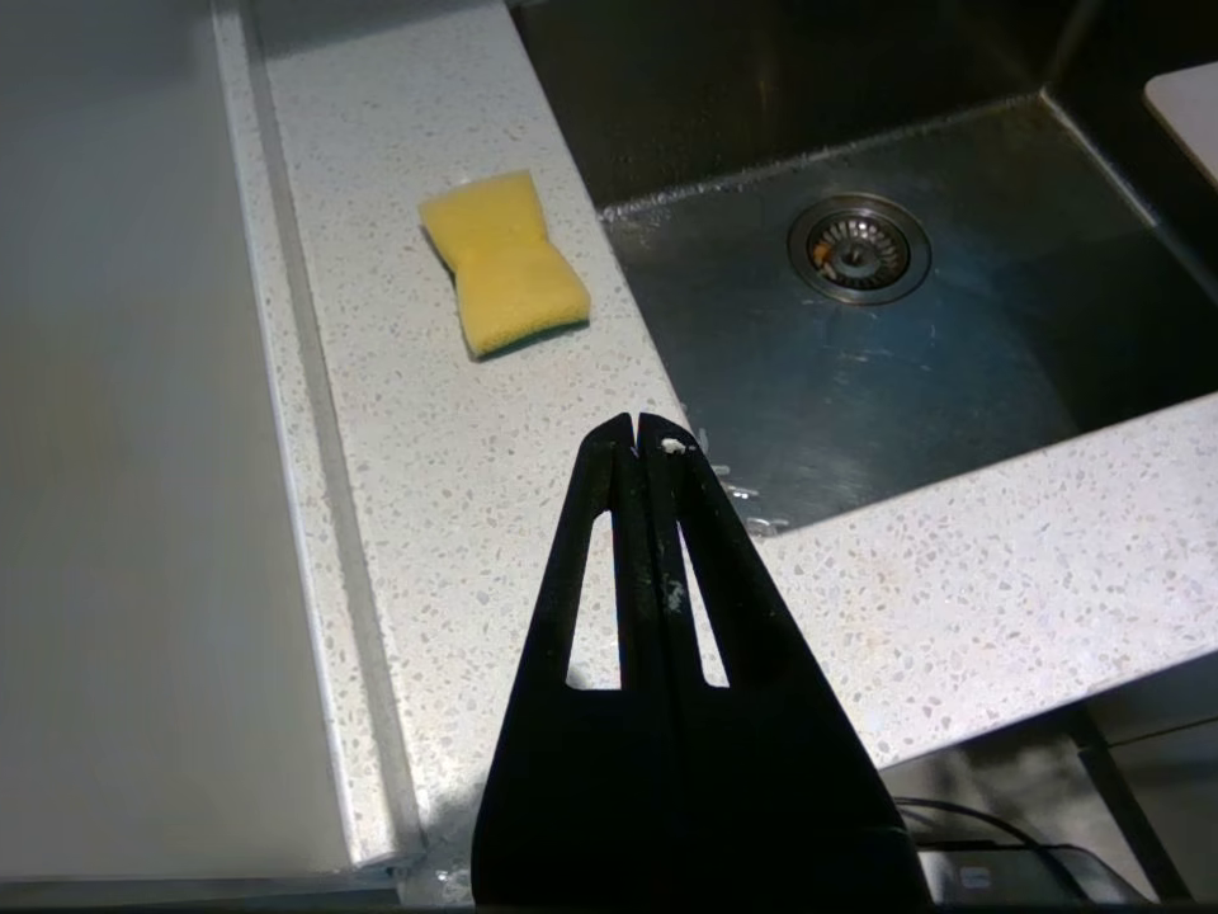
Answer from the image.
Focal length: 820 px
> If a pan meant to centre the drain went the right way but far too far, which edge of the view would the drain drift toward, left or right?
left
> Suppose the drain and a cup placed at the exact middle of the image trade positions. Which way does the drain travel, left or right?
left
